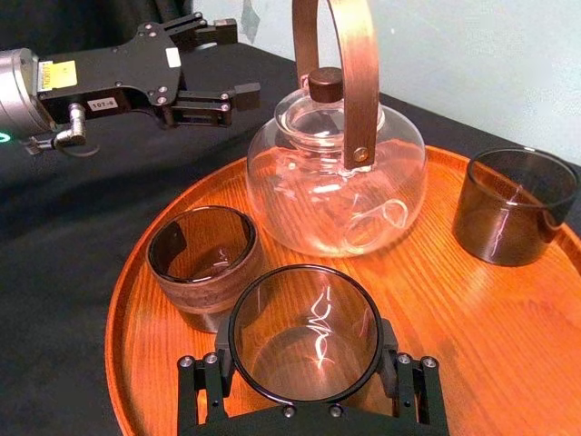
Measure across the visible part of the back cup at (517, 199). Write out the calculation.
True span ~ 8.5 cm
Endpoints: (500, 265), (531, 148)
Apparent span = sqrt((531 - 500)**2 + (265 - 148)**2) = 121 px
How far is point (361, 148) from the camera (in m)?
0.21
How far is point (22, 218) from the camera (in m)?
0.37
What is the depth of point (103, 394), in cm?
22.2
